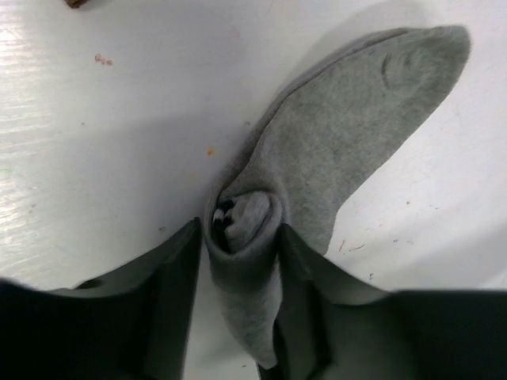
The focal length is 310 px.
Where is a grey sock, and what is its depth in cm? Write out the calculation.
Pixel: (319, 142)
Edge pixels: (222, 310), (402, 29)
Size in the image = √((402 - 222)² + (310 - 29)²) = 334 px
Physical size ≈ 17.3 cm
Depth = focal length × physical size / size in the image = 310 × 17.3 / 334 = 16.1 cm
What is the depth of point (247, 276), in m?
0.137
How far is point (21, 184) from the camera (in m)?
0.115
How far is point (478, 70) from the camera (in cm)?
20.7
